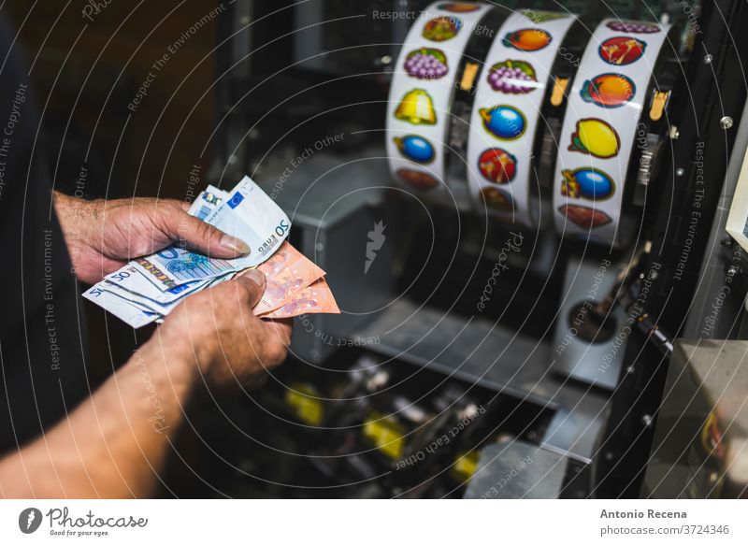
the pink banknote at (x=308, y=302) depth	831 millimeters
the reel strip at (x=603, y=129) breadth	59 millimeters
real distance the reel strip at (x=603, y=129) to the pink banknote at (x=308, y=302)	272 millimeters
